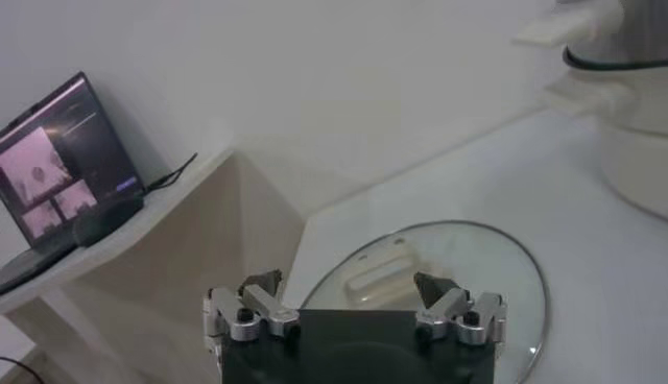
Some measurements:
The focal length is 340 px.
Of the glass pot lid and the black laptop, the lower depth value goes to the glass pot lid.
